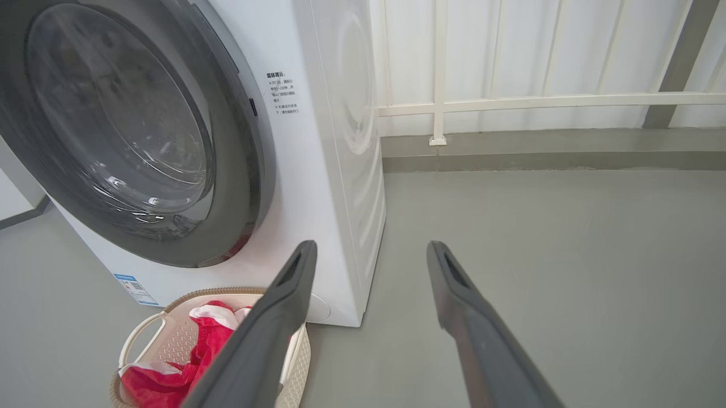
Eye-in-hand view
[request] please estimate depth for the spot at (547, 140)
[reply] 45.1 inches.
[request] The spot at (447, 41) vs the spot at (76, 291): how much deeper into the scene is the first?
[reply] 9.1 inches.
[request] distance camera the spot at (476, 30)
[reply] 41.0 inches.
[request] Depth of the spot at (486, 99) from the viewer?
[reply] 44.1 inches.
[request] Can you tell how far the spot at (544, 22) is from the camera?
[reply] 39.5 inches.
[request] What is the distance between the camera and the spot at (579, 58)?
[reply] 41.2 inches.
